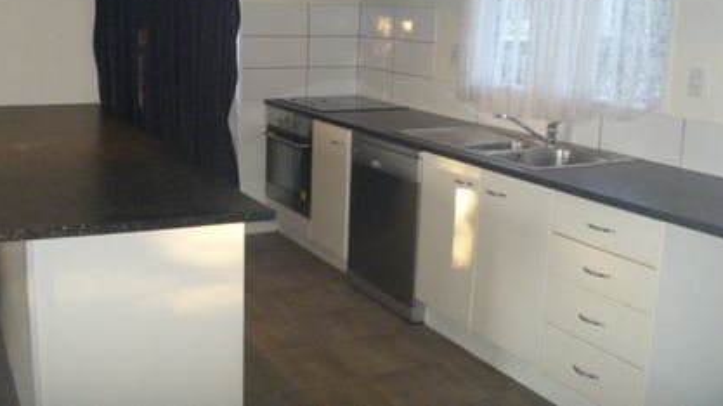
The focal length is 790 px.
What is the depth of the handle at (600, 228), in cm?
256.2
